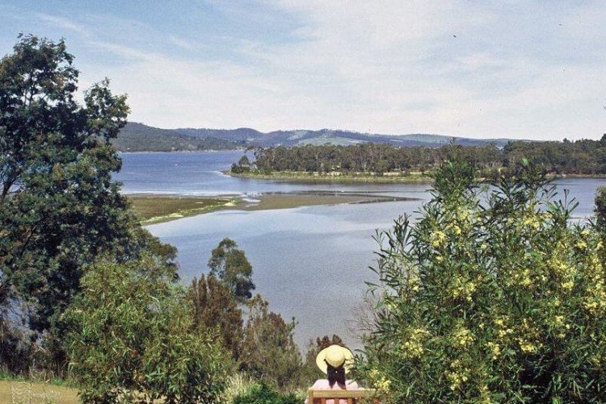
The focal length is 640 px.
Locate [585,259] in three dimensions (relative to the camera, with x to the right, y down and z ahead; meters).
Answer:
(2.79, 0.57, 6.33)

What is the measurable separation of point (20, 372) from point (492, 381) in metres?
13.6

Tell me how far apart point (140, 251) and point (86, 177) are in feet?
11.8

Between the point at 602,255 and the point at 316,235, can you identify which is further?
the point at 316,235

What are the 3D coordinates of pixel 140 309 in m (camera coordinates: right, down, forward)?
(-2.06, 1.37, 8.19)

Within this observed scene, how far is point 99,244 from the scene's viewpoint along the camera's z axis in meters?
17.3

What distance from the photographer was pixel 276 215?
66833 millimetres

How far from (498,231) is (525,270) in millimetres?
766

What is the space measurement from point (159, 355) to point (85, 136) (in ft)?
39.4

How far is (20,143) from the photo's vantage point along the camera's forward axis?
17.7m

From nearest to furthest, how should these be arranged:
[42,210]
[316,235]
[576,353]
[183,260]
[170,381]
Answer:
[576,353] < [170,381] < [42,210] < [183,260] < [316,235]

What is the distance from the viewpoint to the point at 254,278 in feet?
120

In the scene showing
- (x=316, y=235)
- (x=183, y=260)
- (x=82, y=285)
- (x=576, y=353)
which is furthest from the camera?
(x=316, y=235)

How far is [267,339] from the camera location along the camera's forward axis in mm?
20443

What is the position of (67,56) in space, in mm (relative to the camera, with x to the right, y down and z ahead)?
(-6462, -4012, 17759)

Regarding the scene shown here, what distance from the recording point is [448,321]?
6347mm

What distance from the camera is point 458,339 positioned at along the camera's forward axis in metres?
6.03

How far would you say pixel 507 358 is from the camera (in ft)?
20.2

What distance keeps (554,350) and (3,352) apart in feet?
56.3

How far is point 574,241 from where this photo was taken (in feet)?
21.2

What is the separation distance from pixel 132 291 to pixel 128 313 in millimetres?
504

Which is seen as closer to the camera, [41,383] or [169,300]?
[169,300]

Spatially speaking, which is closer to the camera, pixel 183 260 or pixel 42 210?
pixel 42 210
